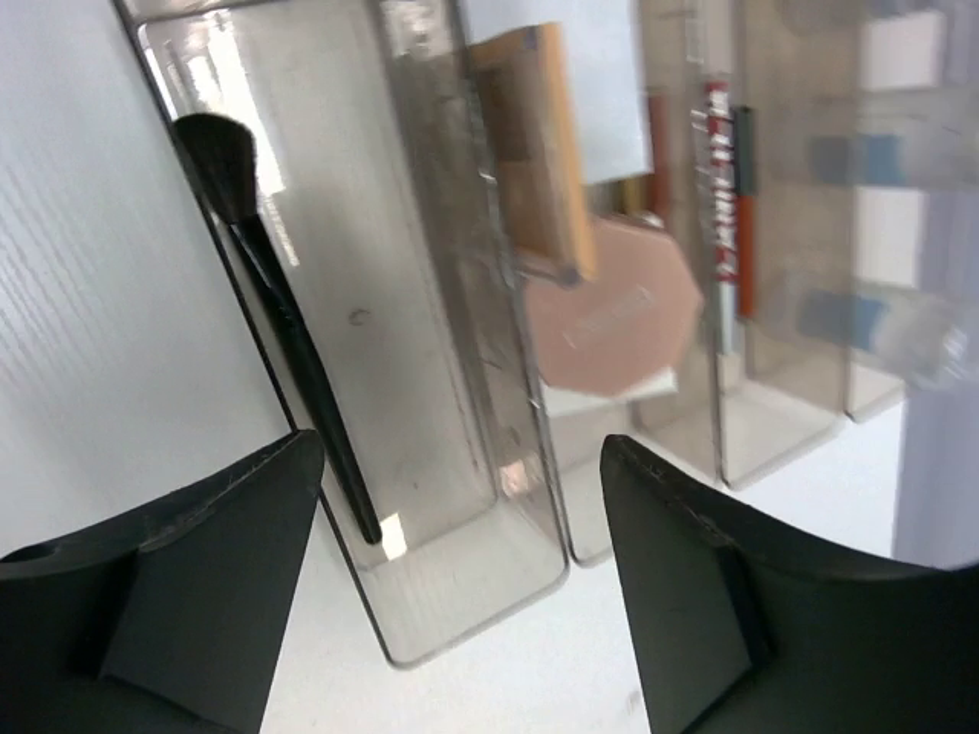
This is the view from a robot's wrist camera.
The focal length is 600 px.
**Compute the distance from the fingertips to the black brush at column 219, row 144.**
Roughly 0.124 m.

